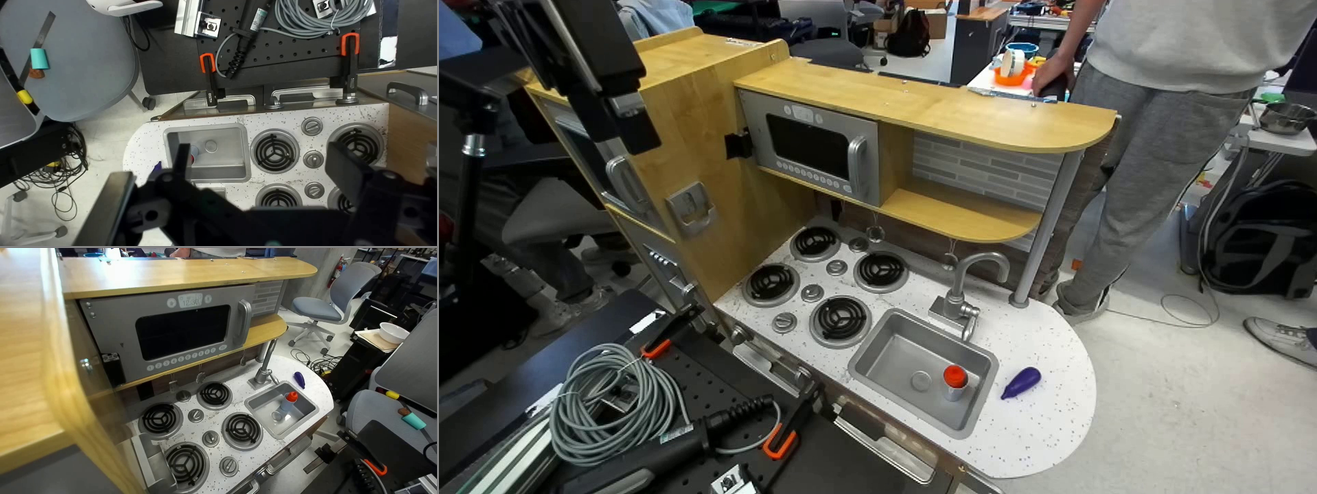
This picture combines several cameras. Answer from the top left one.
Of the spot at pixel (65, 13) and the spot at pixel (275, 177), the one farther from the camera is the spot at pixel (65, 13).
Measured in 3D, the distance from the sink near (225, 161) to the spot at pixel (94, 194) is 130.8 cm.
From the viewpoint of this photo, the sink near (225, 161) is 80.8 cm away.
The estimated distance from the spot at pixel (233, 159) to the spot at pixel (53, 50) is 74.4 cm.
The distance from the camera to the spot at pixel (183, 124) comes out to 74.2 cm.
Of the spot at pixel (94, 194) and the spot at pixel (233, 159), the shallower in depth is the spot at pixel (233, 159).
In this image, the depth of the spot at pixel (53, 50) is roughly 89.1 cm.
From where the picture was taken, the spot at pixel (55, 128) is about 142.2 cm away.
